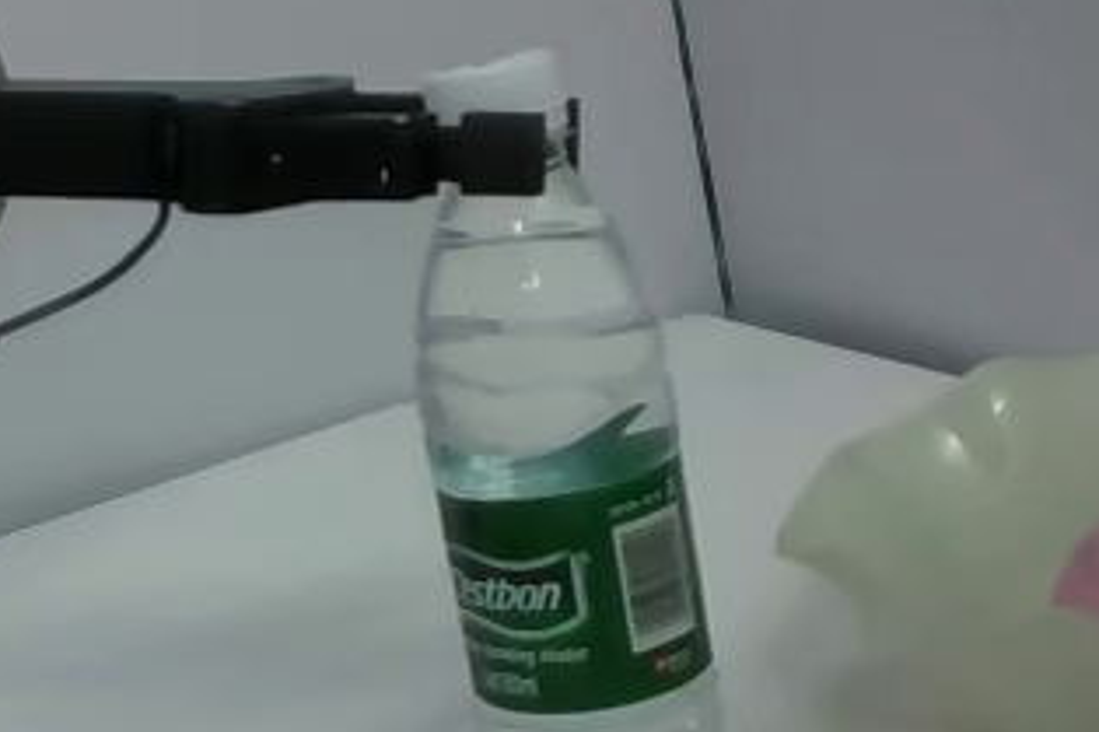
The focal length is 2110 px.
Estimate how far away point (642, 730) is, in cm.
49.8
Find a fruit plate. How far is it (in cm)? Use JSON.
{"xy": [946, 520], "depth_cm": 58.1}
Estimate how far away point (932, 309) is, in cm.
83.1
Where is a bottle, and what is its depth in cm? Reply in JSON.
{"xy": [544, 387], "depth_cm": 48.3}
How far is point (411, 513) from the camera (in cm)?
79.8
